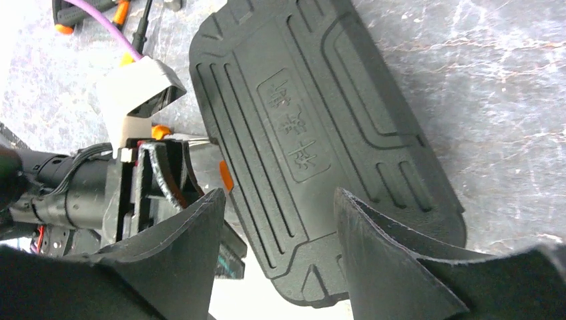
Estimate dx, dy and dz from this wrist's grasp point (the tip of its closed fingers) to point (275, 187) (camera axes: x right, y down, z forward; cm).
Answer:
(-0.3, 0.2, 5.6)

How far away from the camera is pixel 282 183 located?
20.4cm

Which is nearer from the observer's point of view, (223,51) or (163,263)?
(163,263)

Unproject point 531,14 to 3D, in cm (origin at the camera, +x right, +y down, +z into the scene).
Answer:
(17.0, -10.0, 19.5)

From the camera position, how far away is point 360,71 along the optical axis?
181mm

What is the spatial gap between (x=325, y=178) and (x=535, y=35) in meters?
0.17

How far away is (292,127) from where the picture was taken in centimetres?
20.2

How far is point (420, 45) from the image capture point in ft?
0.74

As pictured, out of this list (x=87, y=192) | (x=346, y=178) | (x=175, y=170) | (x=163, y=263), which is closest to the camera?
(x=163, y=263)

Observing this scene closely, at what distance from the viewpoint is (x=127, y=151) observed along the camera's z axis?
0.20 meters

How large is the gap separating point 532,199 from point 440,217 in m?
0.09

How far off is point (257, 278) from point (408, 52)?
24.7 cm

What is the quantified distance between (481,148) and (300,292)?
16.4cm

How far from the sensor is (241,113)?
0.22m

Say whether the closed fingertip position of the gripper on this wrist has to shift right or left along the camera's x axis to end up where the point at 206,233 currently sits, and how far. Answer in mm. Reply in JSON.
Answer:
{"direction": "left", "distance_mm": 28}

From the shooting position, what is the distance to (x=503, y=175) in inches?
7.87

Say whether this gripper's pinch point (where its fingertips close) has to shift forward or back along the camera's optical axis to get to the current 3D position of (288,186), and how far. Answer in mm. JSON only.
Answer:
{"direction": "forward", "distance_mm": 52}

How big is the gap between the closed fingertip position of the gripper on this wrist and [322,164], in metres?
0.05

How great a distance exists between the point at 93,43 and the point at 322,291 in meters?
0.47

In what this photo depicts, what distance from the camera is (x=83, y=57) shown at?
438 mm

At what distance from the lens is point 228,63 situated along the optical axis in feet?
0.75

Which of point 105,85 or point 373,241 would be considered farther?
point 105,85

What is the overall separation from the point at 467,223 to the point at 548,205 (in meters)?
0.05

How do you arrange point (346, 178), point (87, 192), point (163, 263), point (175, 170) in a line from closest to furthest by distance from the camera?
point (163, 263) < point (346, 178) < point (87, 192) < point (175, 170)

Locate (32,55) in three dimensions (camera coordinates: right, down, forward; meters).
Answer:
(-0.446, -0.189, 0.511)

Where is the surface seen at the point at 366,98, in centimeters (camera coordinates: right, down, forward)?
(5.3, -3.9, 17.9)

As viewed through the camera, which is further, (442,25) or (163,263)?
(442,25)
